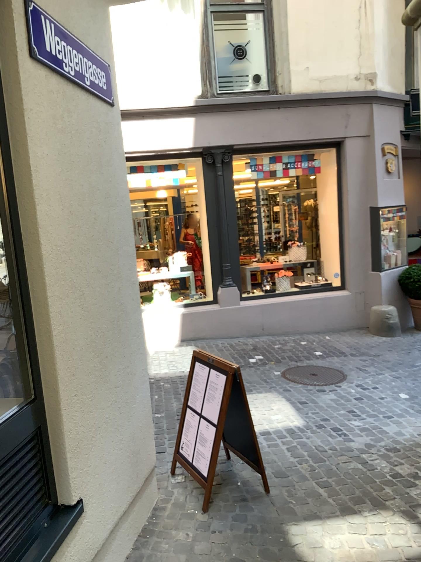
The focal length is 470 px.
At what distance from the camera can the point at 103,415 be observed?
2135mm

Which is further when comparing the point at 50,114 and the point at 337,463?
the point at 337,463

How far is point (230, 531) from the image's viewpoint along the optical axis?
2525 millimetres

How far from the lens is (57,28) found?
6.17 feet

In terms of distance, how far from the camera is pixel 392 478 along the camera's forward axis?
298 cm

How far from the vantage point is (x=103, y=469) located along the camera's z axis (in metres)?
2.09

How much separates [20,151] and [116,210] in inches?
32.4

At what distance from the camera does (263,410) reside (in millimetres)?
4230

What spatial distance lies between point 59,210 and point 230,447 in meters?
1.82

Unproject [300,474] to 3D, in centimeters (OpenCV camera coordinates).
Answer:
(59, 128, 310)

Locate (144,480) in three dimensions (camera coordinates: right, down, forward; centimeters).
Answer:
(-39, 119, 278)

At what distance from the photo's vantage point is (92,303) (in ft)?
6.92

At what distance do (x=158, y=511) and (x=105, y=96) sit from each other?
229 centimetres

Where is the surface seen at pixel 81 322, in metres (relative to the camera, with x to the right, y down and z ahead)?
(-0.55, 0.18, 1.98)

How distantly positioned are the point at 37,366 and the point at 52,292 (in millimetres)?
284

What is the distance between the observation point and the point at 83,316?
2.01 m

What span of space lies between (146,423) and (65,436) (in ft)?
3.54

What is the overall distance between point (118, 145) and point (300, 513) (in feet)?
7.48

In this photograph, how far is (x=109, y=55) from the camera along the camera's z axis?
249 cm
